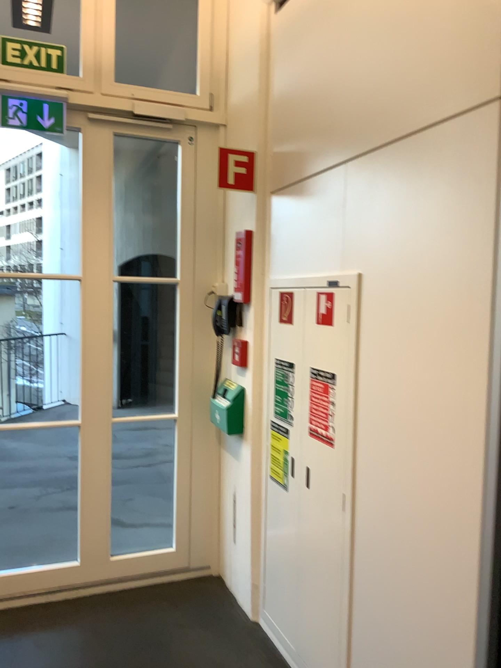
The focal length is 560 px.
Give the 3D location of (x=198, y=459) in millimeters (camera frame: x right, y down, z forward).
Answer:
(-295, 766, 3213)

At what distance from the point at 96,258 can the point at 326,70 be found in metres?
1.51

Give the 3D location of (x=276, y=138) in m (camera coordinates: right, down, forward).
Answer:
(0.13, -0.89, 2.62)

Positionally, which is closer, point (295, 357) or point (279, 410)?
point (295, 357)

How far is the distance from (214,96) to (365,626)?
107 inches

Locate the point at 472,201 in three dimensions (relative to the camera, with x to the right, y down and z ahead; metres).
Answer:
(0.58, -0.33, 1.44)

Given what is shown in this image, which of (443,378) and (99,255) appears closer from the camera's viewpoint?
(443,378)

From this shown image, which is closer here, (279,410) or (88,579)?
(279,410)

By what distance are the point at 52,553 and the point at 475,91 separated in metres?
3.34

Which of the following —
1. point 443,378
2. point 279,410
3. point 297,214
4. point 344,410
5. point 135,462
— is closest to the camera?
point 443,378

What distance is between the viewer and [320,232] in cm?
220

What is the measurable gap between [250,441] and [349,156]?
148 cm

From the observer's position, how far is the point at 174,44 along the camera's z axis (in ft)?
13.8

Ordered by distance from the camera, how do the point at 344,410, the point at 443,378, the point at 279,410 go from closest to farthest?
the point at 443,378, the point at 344,410, the point at 279,410

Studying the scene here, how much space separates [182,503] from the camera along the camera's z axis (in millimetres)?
3217

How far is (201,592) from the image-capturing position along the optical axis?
3102mm

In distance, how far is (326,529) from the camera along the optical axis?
7.04 ft

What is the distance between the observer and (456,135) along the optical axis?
4.93 feet

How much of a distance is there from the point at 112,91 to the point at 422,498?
250 cm

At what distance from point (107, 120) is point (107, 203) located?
0.43 m

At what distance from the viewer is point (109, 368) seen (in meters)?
3.06

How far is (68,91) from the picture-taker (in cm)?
285

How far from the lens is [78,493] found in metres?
3.06
